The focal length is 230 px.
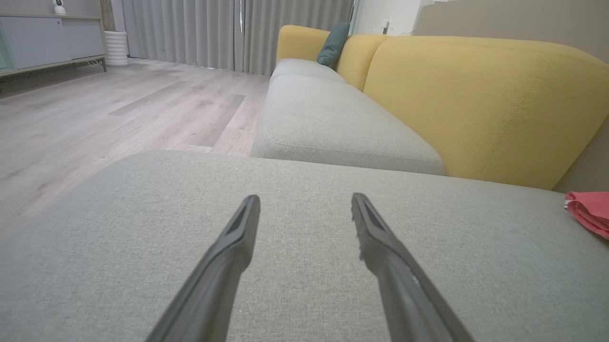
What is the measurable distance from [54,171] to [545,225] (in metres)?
1.477

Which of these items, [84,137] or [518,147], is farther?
[84,137]

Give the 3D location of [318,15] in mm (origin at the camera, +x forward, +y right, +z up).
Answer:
(3172, 196, 2305)

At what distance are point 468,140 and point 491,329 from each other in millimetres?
596

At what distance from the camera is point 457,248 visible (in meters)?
0.276

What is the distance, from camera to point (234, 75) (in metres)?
3.112

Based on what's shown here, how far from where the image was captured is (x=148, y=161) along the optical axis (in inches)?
15.08

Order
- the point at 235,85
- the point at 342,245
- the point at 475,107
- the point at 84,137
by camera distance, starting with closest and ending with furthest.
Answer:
the point at 342,245 < the point at 475,107 < the point at 84,137 < the point at 235,85

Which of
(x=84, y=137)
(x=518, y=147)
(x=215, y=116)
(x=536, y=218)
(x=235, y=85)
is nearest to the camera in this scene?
(x=536, y=218)

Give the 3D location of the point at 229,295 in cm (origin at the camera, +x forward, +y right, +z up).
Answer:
(6.9, -2.3, -3.5)

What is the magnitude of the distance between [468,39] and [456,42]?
0.123 ft

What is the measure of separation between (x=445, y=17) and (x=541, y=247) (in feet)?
4.892

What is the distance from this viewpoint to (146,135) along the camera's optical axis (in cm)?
124.4

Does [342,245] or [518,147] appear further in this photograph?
[518,147]

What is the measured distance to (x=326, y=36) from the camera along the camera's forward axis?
2428 mm

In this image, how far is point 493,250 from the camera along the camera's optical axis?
28.1 centimetres

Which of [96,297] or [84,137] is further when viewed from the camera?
[84,137]

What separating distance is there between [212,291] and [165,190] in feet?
0.974

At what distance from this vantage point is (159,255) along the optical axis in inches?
8.72

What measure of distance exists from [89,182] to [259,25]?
142.55 inches

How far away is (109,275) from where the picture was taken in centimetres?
19.9

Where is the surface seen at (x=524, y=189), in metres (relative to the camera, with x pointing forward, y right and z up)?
(0.501, 0.493, -0.019)

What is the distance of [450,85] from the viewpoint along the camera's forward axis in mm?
745
